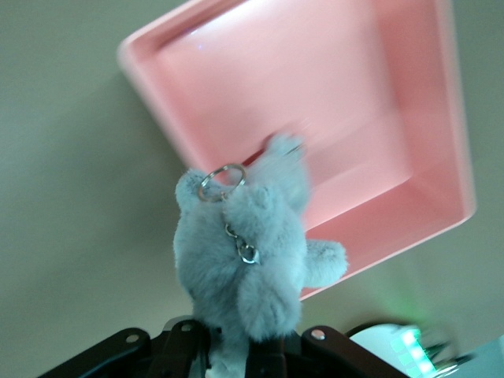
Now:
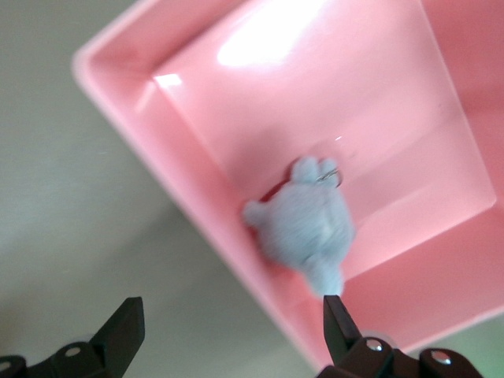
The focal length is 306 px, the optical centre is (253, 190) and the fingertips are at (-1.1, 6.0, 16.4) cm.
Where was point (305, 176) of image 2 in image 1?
[278, 149]
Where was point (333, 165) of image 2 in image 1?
[299, 142]
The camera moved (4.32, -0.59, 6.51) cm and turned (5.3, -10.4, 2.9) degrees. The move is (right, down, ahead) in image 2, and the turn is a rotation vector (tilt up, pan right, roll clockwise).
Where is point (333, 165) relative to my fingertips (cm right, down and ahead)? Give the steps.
Same point in image 1: (299, 142)
Lens distortion: small
With the camera's turn undone = (299, 142) rotated by (-5.3, 10.4, -2.9) degrees = (355, 165)
Disparity in x = 355 - 333 = 22 px
Pixels from centre = 355 - 253 = 102 px
Depth = (focal length · move right - pixels from centre · move ahead) / disparity = (306 · 4.32 - 102 · 6.51) / 22 = (1321.92 - 664.02) / 22 = 657.9 / 22 = 29.9 cm
Right of the camera = (x - centre x) · depth / focal length = (333 - 253) · 29.9 / 306 = 7.8 cm
Down from the camera = (y - centre y) · depth / focal length = (165 - 190) · 29.9 / 306 = -2.4 cm
From the fingertips = (right, down, depth) - fingertips = (7.8, -2.4, 29.9) - (-1.1, 6.0, 16.4) = (8.9, -8.4, 13.5) cm
Would closing now pinch that exact spot? no
